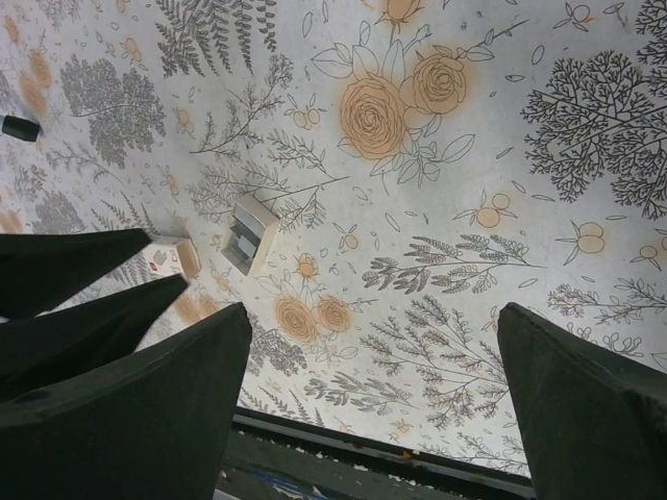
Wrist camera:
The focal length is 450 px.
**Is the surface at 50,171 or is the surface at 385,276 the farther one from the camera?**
The surface at 50,171

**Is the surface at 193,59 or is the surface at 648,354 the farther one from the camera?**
The surface at 193,59

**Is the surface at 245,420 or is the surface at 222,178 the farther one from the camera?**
The surface at 245,420

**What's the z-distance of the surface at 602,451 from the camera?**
~7.6 cm

